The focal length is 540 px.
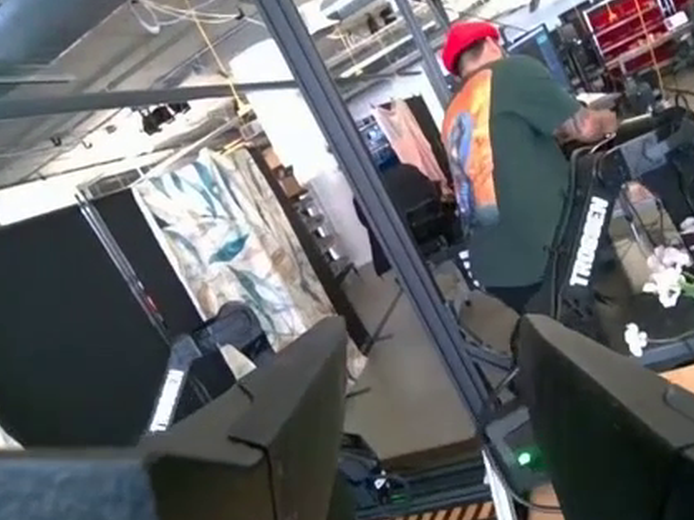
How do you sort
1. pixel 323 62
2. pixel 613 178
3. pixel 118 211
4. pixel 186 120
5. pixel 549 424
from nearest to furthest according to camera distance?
pixel 549 424 → pixel 613 178 → pixel 323 62 → pixel 118 211 → pixel 186 120

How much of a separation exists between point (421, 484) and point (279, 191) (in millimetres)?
3224

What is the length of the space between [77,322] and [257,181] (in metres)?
1.663

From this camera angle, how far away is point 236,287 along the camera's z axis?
3.140 metres

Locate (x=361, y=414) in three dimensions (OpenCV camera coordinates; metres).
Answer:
(0.099, 0.971, 3.378)

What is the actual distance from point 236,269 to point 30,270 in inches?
45.02

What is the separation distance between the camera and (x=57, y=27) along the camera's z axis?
2803 millimetres

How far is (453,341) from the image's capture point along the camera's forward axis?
28.30 inches

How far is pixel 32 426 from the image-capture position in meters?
2.000

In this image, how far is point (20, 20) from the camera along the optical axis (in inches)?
104.44

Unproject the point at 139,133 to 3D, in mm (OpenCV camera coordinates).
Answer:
(-1768, -1089, 4677)

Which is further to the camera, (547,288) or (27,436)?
(27,436)

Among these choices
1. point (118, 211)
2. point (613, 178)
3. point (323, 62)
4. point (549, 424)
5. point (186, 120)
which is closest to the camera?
point (549, 424)

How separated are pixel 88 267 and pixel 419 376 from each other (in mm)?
2003

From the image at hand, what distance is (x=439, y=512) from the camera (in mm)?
816

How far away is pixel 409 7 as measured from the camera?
1940 millimetres

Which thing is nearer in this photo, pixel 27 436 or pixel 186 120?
pixel 27 436

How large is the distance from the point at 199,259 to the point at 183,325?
0.379m

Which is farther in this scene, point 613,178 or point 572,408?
point 613,178

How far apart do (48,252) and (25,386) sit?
1.905 feet

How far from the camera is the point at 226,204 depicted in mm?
3249

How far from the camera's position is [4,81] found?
10.003 ft

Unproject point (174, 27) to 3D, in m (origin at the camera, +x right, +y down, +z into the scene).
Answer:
(-1.252, -1.701, 3.950)
